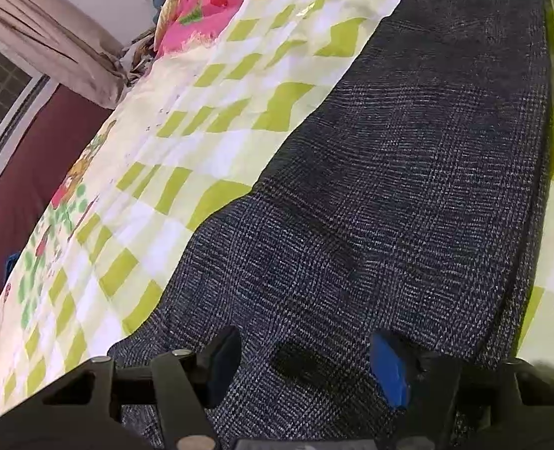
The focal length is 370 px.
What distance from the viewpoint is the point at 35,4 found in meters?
1.559

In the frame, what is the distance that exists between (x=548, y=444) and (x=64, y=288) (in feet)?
1.937

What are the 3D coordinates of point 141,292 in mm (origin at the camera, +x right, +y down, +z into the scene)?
(-123, 59, 319)

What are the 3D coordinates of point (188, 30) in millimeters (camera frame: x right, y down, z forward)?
(-226, -485, 824)

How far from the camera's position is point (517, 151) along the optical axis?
14.4 cm

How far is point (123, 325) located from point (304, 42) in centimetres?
36.5

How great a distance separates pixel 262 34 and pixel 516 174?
1.709 feet

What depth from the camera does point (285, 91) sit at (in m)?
0.337

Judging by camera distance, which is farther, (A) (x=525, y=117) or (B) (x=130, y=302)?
(B) (x=130, y=302)

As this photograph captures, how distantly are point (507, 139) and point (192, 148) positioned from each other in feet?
1.155

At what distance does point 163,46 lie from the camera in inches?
36.70

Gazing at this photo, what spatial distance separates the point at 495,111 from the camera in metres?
0.161

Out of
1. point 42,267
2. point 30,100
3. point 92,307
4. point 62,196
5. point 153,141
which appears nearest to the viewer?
point 92,307

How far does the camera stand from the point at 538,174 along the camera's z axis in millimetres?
135

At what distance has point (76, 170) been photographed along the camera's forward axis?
3.388 ft

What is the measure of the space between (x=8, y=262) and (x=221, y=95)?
5.577 ft

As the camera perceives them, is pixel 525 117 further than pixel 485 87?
No

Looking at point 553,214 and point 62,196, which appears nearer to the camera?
point 553,214

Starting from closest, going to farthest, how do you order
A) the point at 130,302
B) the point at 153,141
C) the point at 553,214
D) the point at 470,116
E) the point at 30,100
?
the point at 553,214
the point at 470,116
the point at 130,302
the point at 153,141
the point at 30,100

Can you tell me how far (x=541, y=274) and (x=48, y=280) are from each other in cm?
72.1

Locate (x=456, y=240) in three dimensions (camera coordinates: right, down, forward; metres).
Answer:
(0.074, 0.006, 0.143)

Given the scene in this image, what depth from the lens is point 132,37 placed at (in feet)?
6.609

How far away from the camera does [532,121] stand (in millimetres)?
143
